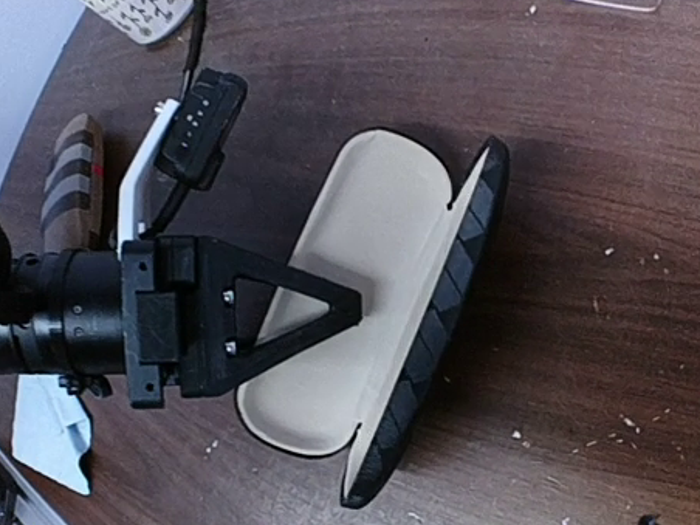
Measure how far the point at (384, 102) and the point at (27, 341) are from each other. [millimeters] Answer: 225
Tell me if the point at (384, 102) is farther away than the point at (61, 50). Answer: No
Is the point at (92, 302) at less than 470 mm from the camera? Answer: Yes
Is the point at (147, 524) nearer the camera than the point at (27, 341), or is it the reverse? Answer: point at (27, 341)
